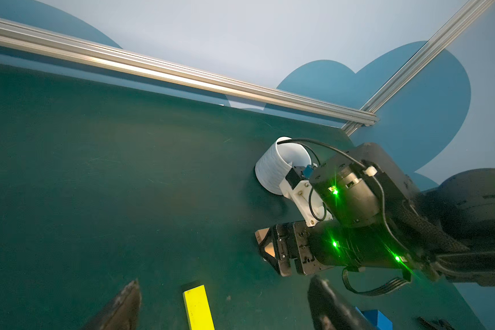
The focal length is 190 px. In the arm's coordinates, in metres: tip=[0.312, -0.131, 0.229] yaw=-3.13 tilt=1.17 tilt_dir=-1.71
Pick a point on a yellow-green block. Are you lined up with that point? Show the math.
Yellow-green block: pixel (198, 310)
Going straight down, the gripper lands at: (164, 322)
Offset right in the image ≈ 0.040 m
Offset up in the image ≈ 0.013 m
Image right, in the arm's axes = (cos(yaw), sin(yaw)) = (cos(-3.13), sin(-3.13)) = (-1.000, -0.012)
Image up, in the arm's axes = (-sin(yaw), cos(yaw)) = (0.012, -1.000)
Move = offset right · image right + offset up · image up = 0.040 · (-1.000, -0.012) + 0.013 · (0.012, -1.000) = (-0.040, -0.013) m
Target = tip + move = (0.312, -0.131) + (-0.040, -0.013) = (0.272, -0.144) m
Length of the move = √((-0.040)² + (-0.013)²) = 0.042 m
Lined up (within 0.02 m)? 0.042 ≥ 0.02, so no
